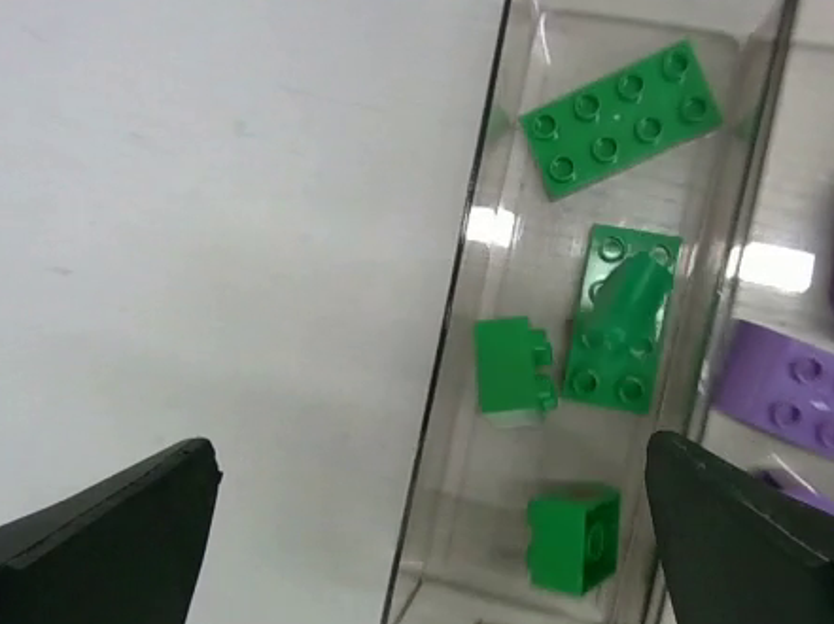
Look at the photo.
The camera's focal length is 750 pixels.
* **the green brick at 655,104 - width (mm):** 33
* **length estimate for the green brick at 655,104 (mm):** 67
